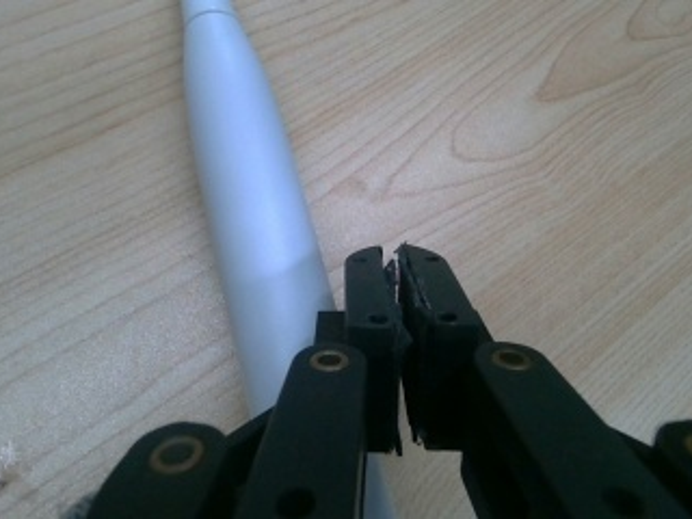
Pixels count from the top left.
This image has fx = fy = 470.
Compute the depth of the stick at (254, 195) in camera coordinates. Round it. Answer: 5 in
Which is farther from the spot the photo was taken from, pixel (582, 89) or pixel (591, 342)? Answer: pixel (582, 89)
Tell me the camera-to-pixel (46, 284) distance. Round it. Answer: 4 in
